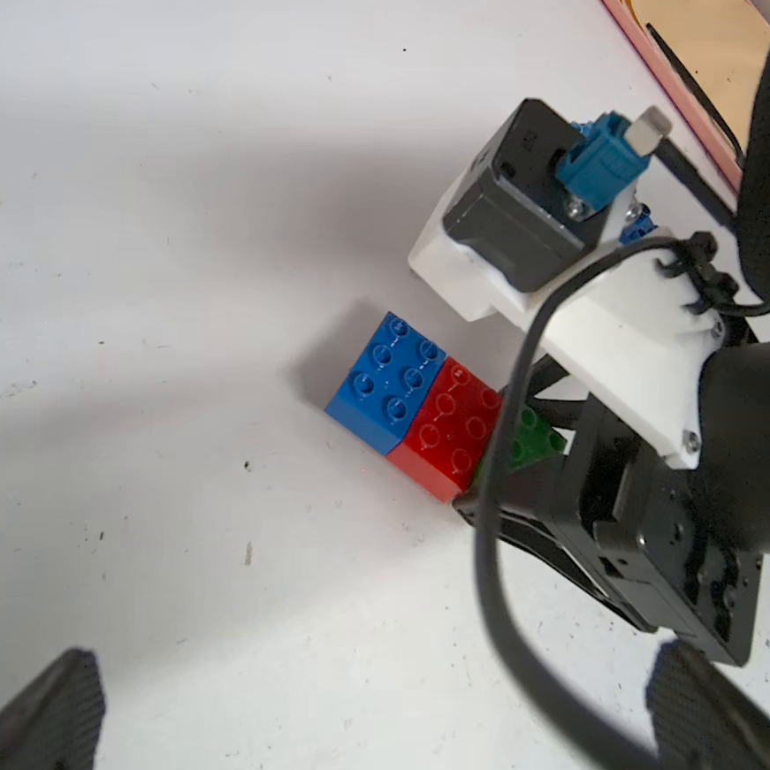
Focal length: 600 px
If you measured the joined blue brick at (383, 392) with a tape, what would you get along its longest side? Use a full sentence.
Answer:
The longest visible dimension of the joined blue brick at (383, 392) is 52 millimeters.
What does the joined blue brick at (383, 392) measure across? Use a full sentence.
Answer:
The estimated width of the joined blue brick at (383, 392) is 33 millimeters.
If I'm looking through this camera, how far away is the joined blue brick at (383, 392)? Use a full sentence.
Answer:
The joined blue brick at (383, 392) is at a depth of 263 millimeters.
